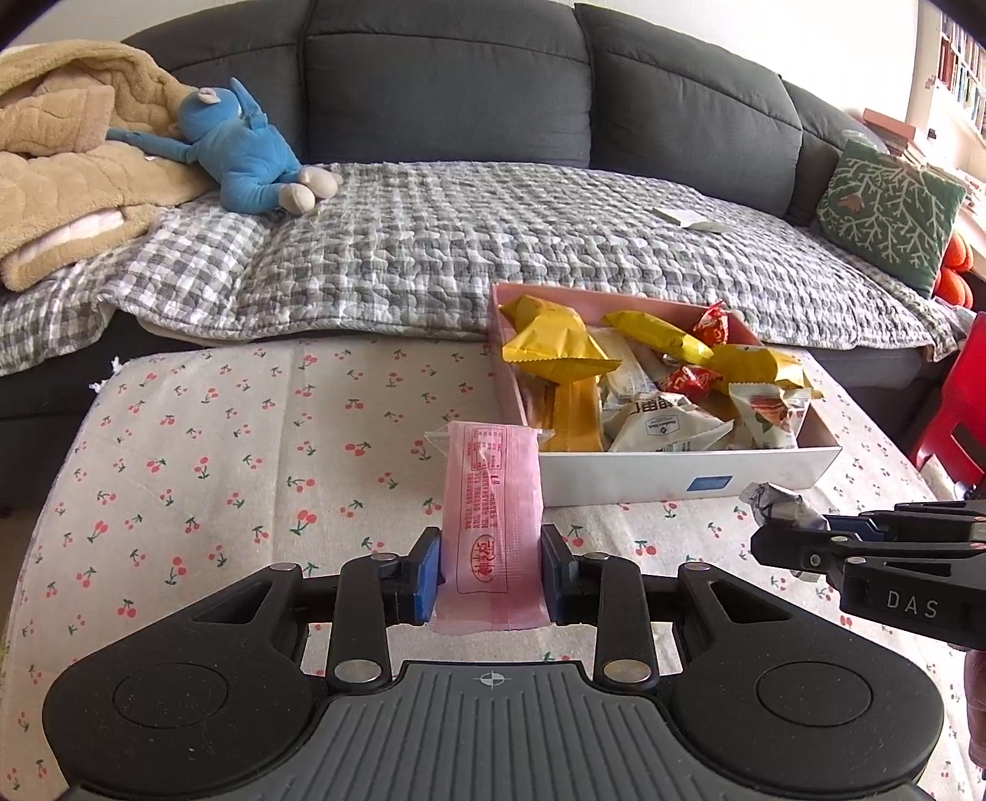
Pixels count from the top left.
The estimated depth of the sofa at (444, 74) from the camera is 65.9 centimetres.
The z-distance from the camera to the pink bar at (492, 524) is 13.3 centimetres.
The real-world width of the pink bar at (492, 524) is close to 2.9 centimetres.
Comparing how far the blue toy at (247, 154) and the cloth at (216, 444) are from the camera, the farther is the blue toy.
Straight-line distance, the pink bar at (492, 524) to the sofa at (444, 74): 85.7 centimetres.
